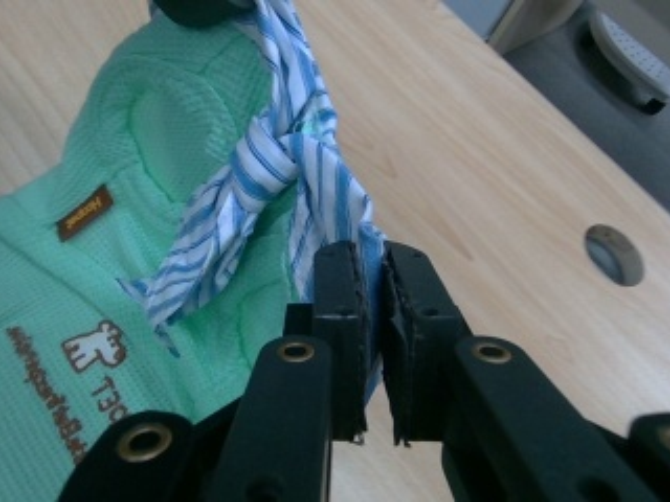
[request] Using depth, how far is pixel <645, 218> from pixel <392, 183>? Roughly is fine. Answer in a sentence.
[reply] It's about 21 cm.
[request] How far into the scene is pixel <578, 406>, counting from the camera? Roughly is fine. Tell me briefly.
[reply] Estimated at 25 cm.
[request] Tell me if pixel <645, 218> is beyond 50 cm from the camera. Yes or no?
[reply] no
